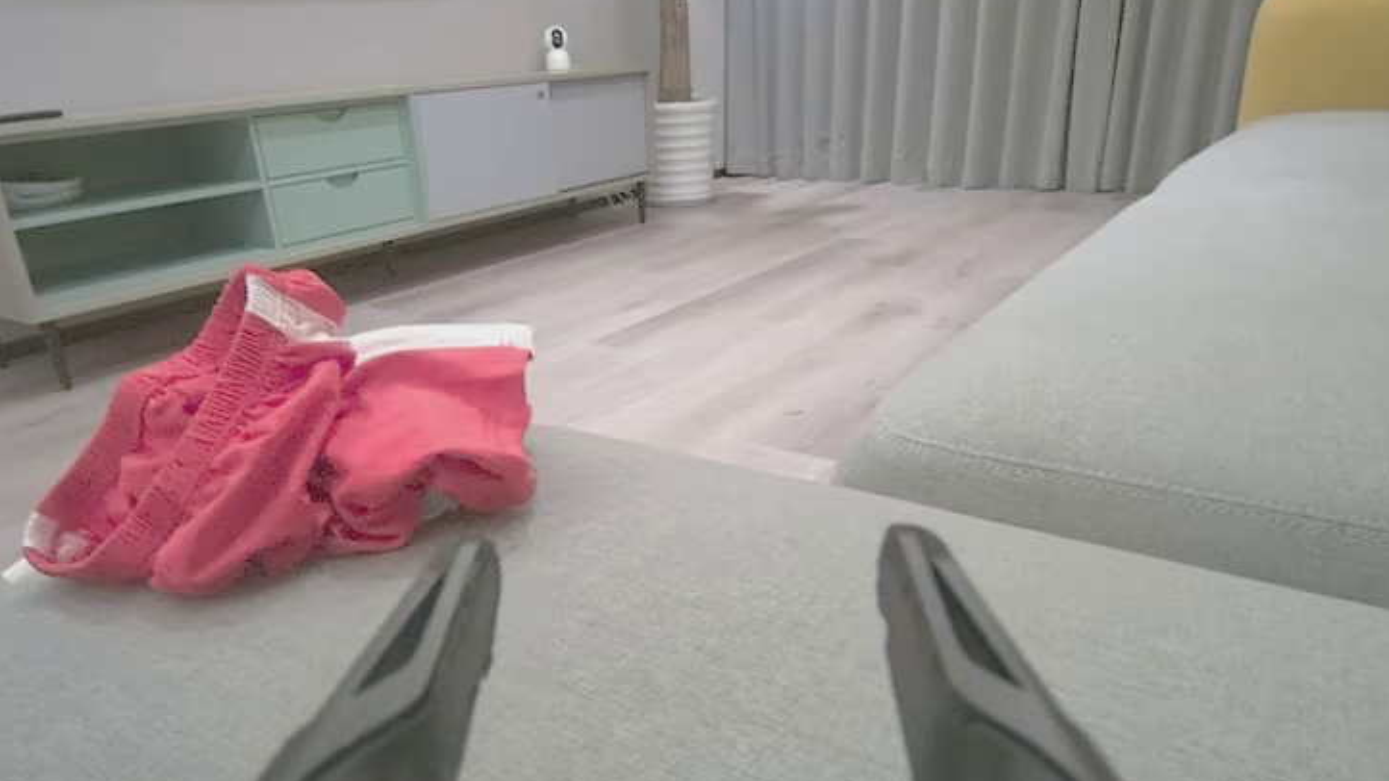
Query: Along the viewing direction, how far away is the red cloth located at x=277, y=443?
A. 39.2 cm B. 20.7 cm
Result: A
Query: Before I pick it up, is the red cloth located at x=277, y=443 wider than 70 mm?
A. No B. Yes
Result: B
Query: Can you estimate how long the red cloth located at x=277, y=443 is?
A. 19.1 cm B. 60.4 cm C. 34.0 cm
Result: A
